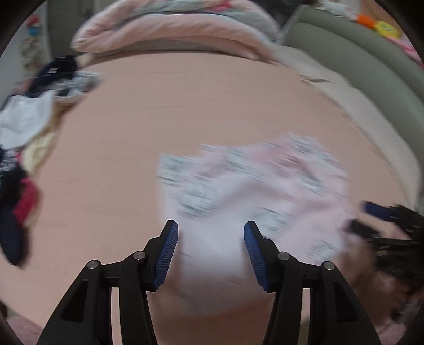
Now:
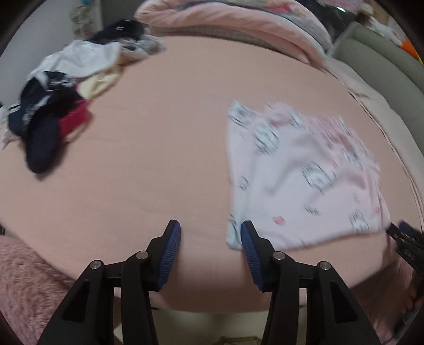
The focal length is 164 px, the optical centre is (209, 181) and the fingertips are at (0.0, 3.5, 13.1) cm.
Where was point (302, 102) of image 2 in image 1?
[248, 120]
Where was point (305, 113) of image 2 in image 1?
[249, 142]
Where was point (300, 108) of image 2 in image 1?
[244, 134]
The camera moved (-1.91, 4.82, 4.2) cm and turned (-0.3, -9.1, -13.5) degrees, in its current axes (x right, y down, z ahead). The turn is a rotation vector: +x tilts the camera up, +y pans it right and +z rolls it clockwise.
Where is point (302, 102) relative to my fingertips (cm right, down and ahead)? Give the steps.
Same point in image 1: (248, 120)
Lens distortion: too large to triangulate
Estimated depth ~ 20.7 cm
Right of the camera ~ 14.7 cm
Down from the camera ~ -12.6 cm
Offset = (right, down, depth) - fingertips = (14.7, -12.6, 20.7) - (0.0, 3.5, 13.1) = (14.7, -16.1, 7.6) cm
Between the fingers? no
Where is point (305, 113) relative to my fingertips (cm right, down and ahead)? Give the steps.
Same point in image 1: (249, 142)
Lens distortion: too large to triangulate
Estimated depth ~ 18.8 cm
Right of the camera ~ 13.5 cm
Down from the camera ~ -9.6 cm
Offset = (right, down, depth) - fingertips = (13.5, -9.6, 18.8) - (0.0, 3.5, 13.1) = (13.5, -13.1, 5.7) cm
Between the fingers? no
